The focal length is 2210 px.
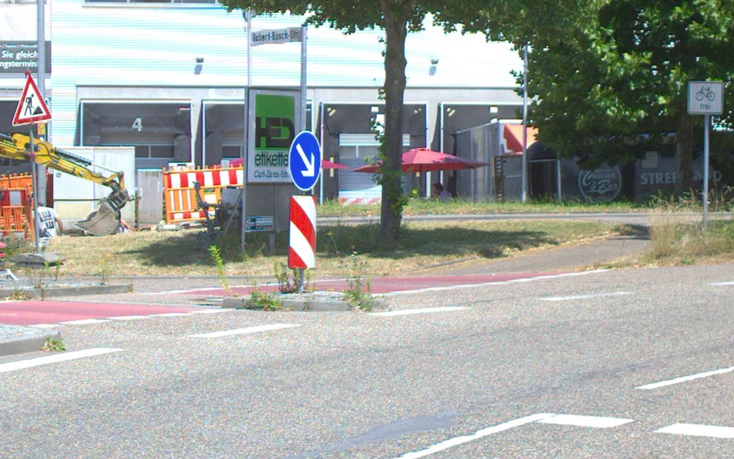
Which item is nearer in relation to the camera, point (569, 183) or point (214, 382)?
point (214, 382)

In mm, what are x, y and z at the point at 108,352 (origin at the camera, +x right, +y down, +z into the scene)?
(-1971, 932, 16856)

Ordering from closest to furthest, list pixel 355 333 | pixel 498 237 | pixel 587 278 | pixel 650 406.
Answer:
pixel 650 406
pixel 355 333
pixel 587 278
pixel 498 237

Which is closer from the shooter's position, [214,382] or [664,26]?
[214,382]

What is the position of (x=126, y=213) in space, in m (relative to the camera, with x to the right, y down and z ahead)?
(-4.19, -0.27, 38.55)

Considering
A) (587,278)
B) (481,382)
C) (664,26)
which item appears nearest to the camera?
(481,382)

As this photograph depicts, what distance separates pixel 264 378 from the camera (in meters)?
15.5

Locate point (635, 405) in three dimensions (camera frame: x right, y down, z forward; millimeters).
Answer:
(1757, 1145, 14568)

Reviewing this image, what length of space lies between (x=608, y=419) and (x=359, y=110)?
56582 millimetres

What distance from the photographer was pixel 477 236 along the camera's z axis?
35438 mm

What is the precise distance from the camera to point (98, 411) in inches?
534

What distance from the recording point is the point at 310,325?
19718 mm

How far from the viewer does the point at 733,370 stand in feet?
55.3

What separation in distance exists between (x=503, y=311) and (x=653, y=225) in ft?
52.2

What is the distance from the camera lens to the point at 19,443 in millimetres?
12176

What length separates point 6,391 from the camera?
14.4m

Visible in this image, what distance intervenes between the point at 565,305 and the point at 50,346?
733 cm

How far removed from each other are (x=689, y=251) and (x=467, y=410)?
16.7 metres

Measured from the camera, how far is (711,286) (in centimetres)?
2537

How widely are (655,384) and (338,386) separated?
232 centimetres

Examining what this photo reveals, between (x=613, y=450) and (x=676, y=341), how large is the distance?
6.79 m

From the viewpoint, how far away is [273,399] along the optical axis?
14.4m
